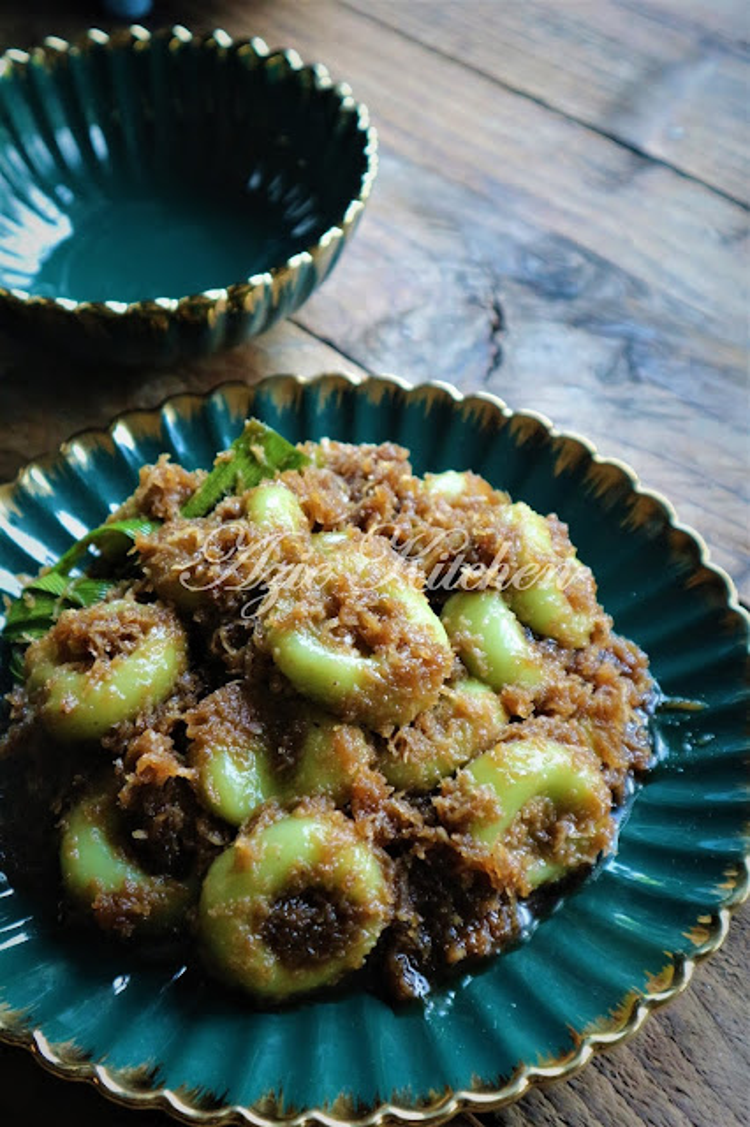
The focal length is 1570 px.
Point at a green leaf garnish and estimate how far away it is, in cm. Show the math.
Pixel: (245, 467)
Endpoints: (182, 509), (286, 439)
Apparent size = sqrt((286 - 182)^2 + (509 - 439)^2) = 125 px
Real size: about 3.4 cm
Distance from the camera = focal length * real size / apparent size = 1570 * 3.4 / 125 = 42.7 cm
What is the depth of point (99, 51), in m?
0.558
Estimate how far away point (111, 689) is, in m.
0.371
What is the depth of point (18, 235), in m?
0.543
